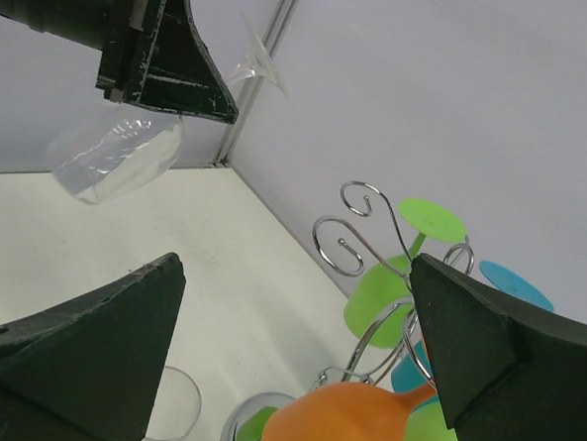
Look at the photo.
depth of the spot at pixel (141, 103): 25.9 cm.
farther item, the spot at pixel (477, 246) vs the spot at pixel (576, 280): The spot at pixel (477, 246).
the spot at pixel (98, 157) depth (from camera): 28.0 cm.
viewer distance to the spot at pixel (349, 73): 76.2 cm.
